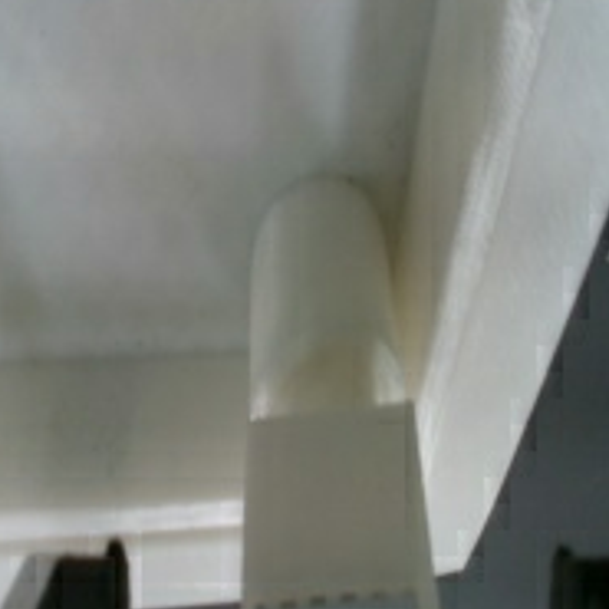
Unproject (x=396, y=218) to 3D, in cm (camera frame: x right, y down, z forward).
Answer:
(2.2, -1.2, 12.6)

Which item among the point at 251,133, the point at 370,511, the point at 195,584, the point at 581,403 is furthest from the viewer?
the point at 581,403

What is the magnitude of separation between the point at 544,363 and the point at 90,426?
0.107 metres

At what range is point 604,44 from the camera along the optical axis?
79mm

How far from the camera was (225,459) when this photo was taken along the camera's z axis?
0.423 ft

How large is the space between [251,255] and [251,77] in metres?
0.029

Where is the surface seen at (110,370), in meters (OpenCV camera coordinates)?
(-0.051, 0.010, 0.138)

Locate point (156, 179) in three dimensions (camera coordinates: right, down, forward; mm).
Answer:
(-33, -16, 116)

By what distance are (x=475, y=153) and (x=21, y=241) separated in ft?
0.329

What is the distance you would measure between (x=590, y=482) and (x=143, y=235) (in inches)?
6.66

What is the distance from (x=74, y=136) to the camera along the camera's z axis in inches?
4.33

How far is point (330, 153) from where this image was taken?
0.117m

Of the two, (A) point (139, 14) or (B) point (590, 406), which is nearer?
(A) point (139, 14)

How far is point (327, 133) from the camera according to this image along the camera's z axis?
0.115 meters

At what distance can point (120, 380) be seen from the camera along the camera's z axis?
0.448 feet

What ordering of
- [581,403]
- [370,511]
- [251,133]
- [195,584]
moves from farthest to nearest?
[581,403], [195,584], [251,133], [370,511]

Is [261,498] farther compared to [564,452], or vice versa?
[564,452]

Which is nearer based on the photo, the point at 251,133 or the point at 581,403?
the point at 251,133

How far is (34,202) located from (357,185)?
0.073 m

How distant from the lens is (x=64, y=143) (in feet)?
0.363

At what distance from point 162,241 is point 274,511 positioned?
0.054 metres

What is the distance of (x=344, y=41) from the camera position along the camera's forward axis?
0.345 feet

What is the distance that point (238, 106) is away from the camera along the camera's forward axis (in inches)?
4.33
